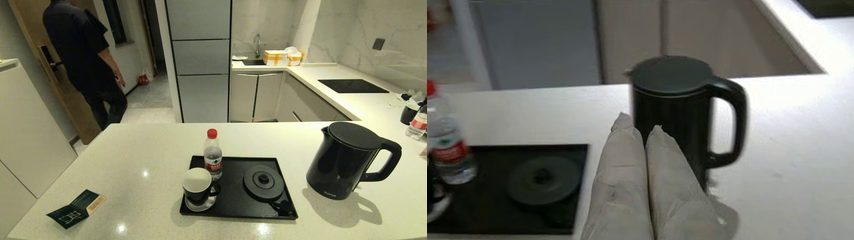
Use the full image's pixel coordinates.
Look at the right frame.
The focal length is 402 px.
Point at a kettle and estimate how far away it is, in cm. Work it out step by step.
Pixel: (679, 109)
Edge pixels: (635, 65), (741, 153)
Apparent span = sqrt((741 - 635)^2 + (153 - 65)^2) = 138 px
Real span ≈ 21.4 cm
Depth = focal length * real span / apparent span = 402 * 21.4 / 138 = 62.3 cm
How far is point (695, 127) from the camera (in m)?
0.60
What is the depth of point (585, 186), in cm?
74.5
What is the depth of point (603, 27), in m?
2.11
